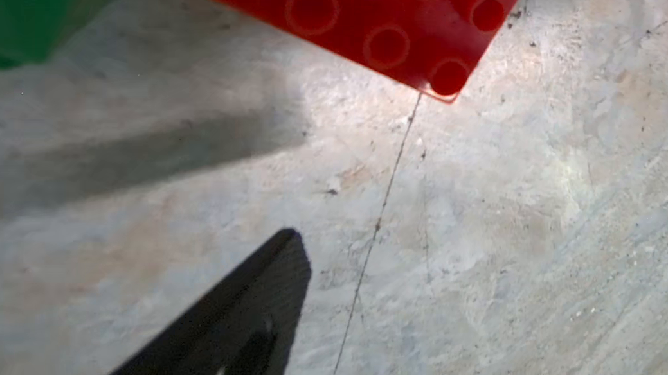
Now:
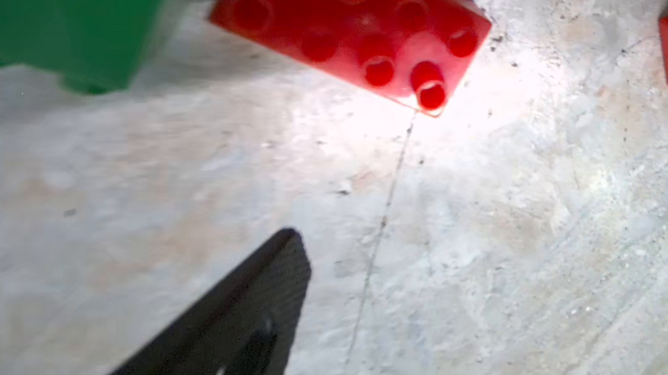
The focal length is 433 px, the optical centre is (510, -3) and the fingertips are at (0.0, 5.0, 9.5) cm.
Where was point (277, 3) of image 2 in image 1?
out of view
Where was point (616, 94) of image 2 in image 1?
[638, 80]
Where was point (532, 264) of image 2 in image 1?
[538, 266]
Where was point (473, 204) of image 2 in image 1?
[479, 202]
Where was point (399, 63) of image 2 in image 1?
[409, 36]
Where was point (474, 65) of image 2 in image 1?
[492, 42]
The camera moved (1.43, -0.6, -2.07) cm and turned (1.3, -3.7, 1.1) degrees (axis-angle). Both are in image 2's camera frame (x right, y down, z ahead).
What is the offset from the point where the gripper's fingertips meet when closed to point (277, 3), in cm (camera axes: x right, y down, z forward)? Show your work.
Match in image 1: out of view, so can't triangulate
Estimated depth ≈ 10.2 cm
Right of the camera = (x − centre x) × depth / focal length = (277 − 510) × 10.2 / 433 = -5.5 cm
Down from the camera = (y − centre y) × depth / focal length = (3 − (-3)) × 10.2 / 433 = 0.1 cm
From the fingertips = (right, down, depth) − fingertips = (-5.5, 0.1, 10.2) − (0.0, 5.0, 9.5) = (-5.5, -4.9, 0.7) cm
Would the fingertips close on that exact spot? no
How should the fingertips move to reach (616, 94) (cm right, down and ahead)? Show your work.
Match in image 1: (638, 80)
Lens distortion: small
With the camera's turn undone = (638, 80) rotated by (-1.3, 3.7, -1.1) degrees = (671, 89)
Disparity in x = 671 − 616 = 55 px
Pixels from centre = 671 − 510 = 161 px
Depth = (focal length × move right − pixels from centre × move ahead) / disparity = (433 × 1.43 − 161 × (-2.07)) / 55 = (619.19 − (-333.27)) / 55 = 952.46 / 55 = 17.3 cm
Right of the camera ≈ 4.2 cm
Down from the camera ≈ 3.6 cm
From the fingertips = (right, down, depth) − fingertips = (4.2, 3.6, 17.3) − (0.0, 5.0, 9.5) = (4.2, -1.4, 7.8) cm
Would the fingertips close on that exact spot? no
